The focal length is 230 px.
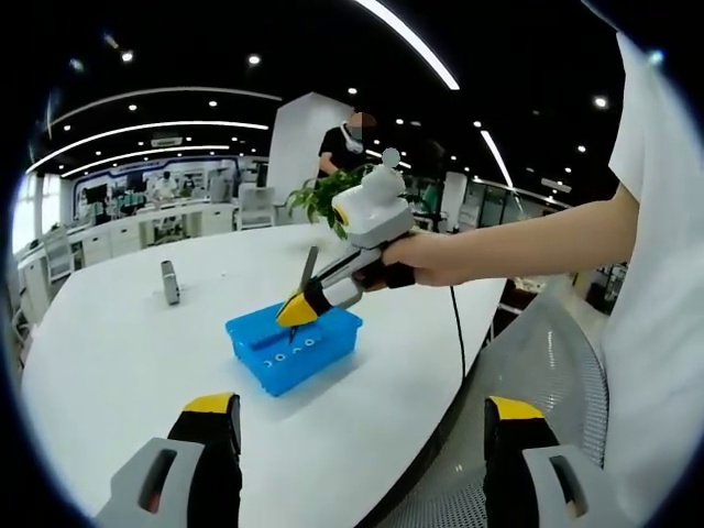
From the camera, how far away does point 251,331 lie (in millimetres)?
306

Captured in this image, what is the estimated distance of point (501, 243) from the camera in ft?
0.63

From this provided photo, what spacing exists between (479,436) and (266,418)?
9.75 inches

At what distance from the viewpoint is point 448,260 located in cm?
21.4

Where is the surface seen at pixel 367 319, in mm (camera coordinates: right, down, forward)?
(5, 62, 445)

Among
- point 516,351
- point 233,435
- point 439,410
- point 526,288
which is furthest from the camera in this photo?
point 526,288

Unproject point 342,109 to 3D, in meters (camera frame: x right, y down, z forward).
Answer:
(-0.334, -2.590, 2.640)

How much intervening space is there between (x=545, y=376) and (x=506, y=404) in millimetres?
184

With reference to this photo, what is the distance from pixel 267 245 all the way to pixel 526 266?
854 mm

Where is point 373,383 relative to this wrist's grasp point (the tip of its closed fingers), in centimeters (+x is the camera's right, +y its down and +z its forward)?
(0.7, 7.0, 17.6)

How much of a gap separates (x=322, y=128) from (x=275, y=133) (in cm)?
94.4

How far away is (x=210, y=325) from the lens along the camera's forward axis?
0.34m

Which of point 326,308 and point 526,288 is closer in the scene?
point 326,308

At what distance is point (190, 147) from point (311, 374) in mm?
5847

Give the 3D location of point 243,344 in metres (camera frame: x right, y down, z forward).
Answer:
(-0.145, 0.069, 0.244)

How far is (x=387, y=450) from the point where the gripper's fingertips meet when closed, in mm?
141

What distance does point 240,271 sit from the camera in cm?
57.7

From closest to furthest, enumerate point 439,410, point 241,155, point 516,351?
point 439,410, point 516,351, point 241,155

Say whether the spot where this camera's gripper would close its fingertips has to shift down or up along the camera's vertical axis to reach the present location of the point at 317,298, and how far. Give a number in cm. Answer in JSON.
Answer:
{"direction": "up", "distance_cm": 4.7}

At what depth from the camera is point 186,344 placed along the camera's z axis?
0.922ft

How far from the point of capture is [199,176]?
3.75 meters

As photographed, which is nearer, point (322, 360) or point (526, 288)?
point (322, 360)

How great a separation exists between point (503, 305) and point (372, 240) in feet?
3.69

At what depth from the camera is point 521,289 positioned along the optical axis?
39.80 inches

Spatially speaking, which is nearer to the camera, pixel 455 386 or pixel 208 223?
pixel 455 386

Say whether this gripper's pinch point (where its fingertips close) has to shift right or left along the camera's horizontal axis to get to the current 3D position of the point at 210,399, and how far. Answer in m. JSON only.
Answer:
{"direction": "left", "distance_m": 0.072}

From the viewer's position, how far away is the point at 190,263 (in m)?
0.58
